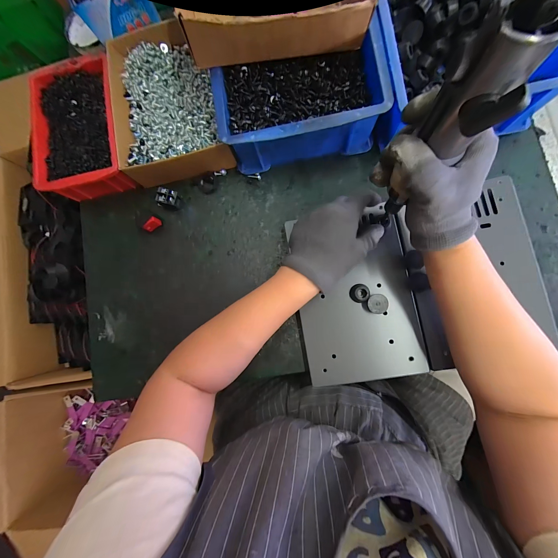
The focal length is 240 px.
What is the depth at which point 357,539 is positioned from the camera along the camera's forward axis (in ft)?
0.56

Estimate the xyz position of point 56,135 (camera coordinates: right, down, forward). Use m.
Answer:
(-0.342, -0.220, 0.364)

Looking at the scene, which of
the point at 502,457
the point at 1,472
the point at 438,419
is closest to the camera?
the point at 502,457

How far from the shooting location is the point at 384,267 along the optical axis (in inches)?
12.59

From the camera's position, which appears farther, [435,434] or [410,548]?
[435,434]

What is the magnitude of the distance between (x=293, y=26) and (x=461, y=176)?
0.24 m

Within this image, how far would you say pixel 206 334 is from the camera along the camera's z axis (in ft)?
0.90

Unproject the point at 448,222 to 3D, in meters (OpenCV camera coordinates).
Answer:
(0.146, -0.049, 0.205)

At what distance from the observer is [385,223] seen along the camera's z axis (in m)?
0.31

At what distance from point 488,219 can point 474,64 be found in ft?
0.83

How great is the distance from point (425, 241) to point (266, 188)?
0.764ft

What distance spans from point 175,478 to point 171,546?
0.118 feet

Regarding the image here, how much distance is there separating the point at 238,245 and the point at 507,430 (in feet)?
1.20

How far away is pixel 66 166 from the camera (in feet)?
1.16

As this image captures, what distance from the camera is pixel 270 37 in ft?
0.87

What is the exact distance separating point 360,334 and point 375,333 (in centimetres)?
1.9

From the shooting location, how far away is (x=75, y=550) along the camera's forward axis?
141 millimetres

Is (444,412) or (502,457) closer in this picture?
(502,457)

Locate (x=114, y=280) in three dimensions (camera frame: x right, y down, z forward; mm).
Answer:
(-257, 3, 369)

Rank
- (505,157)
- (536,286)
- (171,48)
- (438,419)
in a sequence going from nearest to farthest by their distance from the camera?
(536,286) → (505,157) → (171,48) → (438,419)

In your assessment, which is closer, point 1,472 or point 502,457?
point 502,457

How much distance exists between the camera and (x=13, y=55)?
1.963 ft

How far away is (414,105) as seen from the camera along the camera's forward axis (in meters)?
0.18
